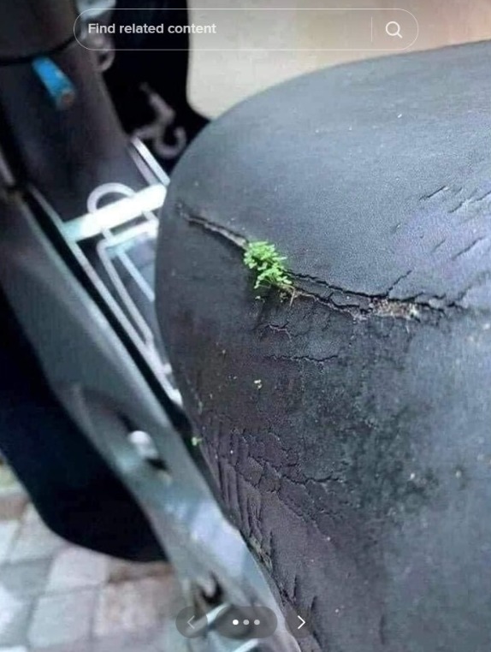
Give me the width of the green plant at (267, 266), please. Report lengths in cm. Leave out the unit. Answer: 2.2
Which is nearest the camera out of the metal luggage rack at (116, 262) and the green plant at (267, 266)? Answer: green plant
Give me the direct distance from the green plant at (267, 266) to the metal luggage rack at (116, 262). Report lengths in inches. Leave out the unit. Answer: 15.1
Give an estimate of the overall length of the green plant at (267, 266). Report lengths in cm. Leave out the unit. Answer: 3.4
